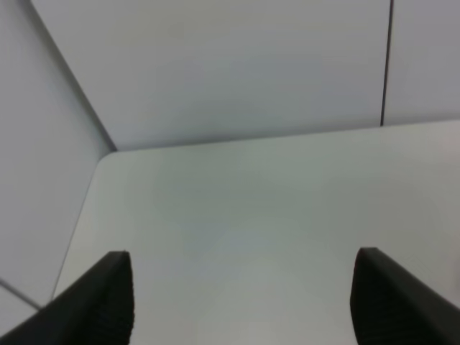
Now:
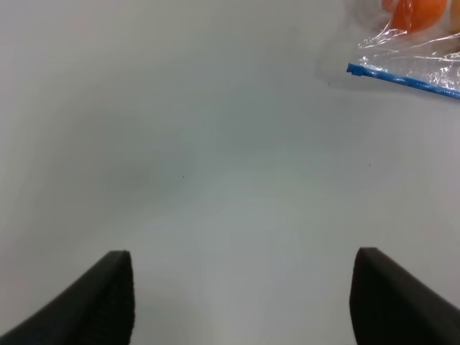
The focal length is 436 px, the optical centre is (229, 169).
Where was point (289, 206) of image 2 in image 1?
out of view
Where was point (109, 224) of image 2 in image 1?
out of view
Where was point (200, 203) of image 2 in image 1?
out of view
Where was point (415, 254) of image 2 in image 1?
out of view
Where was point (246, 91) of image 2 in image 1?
out of view
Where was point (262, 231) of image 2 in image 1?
out of view
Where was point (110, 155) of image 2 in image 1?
out of view
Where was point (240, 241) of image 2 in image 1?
out of view
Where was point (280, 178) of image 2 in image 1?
out of view
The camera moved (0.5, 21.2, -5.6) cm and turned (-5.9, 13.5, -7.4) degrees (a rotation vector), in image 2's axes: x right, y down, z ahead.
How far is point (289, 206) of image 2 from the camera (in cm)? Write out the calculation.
Match in image 1: out of view, so can't triangulate
Estimated depth ≈ 38.6 cm
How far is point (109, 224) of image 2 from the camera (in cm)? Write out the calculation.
Match in image 1: out of view, so can't triangulate
Estimated depth ≈ 37.7 cm
